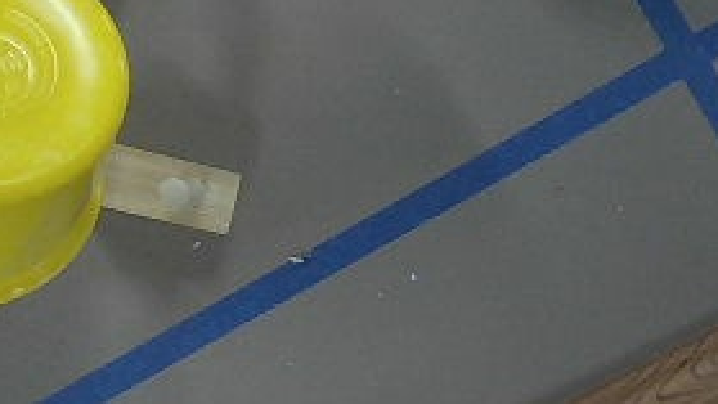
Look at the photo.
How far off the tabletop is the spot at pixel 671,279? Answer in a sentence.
Relative to the tabletop, the height of the spot at pixel 671,279 is 0.0cm.
